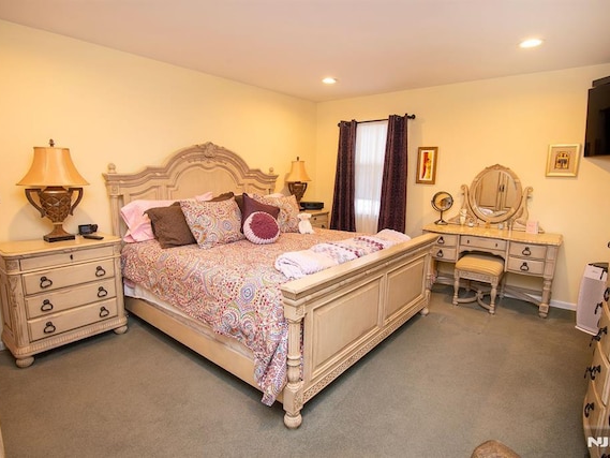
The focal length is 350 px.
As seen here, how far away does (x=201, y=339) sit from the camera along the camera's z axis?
242 centimetres

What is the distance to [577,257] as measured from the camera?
350 centimetres

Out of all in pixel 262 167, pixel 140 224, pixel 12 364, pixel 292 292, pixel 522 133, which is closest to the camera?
pixel 292 292

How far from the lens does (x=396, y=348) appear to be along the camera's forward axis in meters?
2.77

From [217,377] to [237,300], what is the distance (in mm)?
662

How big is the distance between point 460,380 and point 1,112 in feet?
12.4

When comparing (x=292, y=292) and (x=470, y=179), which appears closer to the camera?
(x=292, y=292)

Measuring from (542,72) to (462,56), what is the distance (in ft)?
3.57

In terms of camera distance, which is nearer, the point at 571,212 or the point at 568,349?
the point at 568,349

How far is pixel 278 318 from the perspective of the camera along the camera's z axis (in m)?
1.87

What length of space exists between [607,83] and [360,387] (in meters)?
3.18

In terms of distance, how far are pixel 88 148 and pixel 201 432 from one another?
248 cm

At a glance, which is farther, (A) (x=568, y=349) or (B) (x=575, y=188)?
(B) (x=575, y=188)

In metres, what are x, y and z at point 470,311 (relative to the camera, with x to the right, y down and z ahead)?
(1.68, 0.84, 3.50)

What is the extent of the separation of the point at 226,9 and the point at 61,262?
2108mm

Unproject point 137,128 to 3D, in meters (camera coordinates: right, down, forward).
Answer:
(-1.58, -0.95, 3.29)

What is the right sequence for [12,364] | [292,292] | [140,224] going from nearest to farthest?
[292,292]
[12,364]
[140,224]

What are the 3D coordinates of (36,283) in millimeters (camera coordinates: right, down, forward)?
(-1865, 381, 2441)

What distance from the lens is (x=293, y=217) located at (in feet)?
12.2

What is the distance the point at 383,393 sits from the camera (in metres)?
2.20

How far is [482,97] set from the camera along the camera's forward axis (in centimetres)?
382

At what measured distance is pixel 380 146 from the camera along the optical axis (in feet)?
15.1

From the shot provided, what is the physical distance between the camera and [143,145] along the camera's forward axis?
335cm
